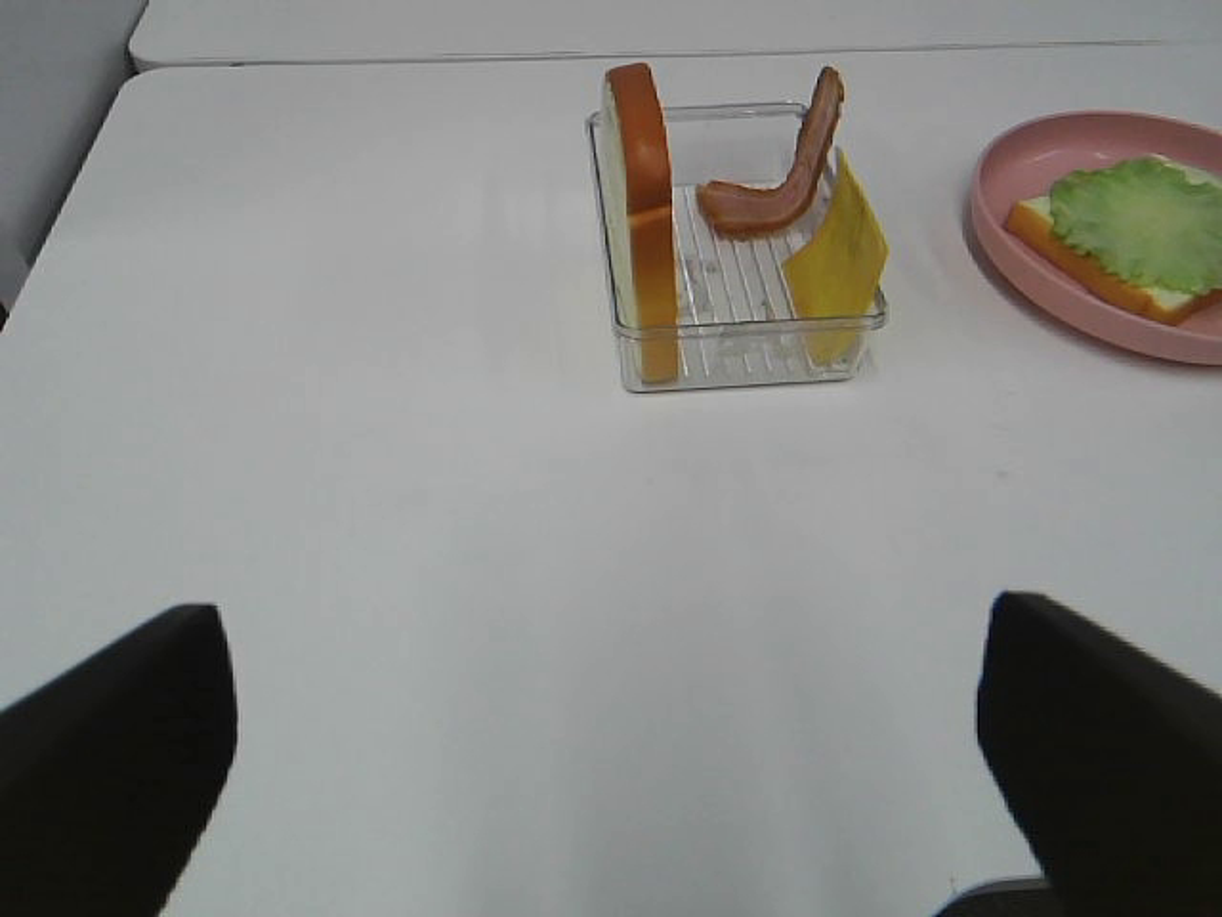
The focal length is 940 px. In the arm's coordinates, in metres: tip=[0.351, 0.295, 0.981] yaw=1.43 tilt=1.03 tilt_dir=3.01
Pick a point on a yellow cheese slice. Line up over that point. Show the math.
Yellow cheese slice: pixel (833, 272)
Going straight down, the gripper lands: below the image
Error right in the image: about 0.123 m
Error up in the image: about 0.320 m
Image right, in the arm's axes = (cos(yaw), sin(yaw)) = (cos(1.43), sin(1.43)) = (0.140, 0.990)
Image up, in the arm's axes = (-sin(yaw), cos(yaw)) = (-0.990, 0.140)
Move = error right * image right + error up * image up = 0.123 * (0.140, 0.990) + 0.320 * (-0.990, 0.140) = (-0.300, 0.167) m
Target = tip + move = (0.351, 0.295) + (-0.300, 0.167) = (0.051, 0.462) m
Distance to move = sqrt((-0.300)^2 + 0.167^2) = 0.343 m
Lined up to begin with (within 0.02 m)? 0.343 >= 0.02, so no
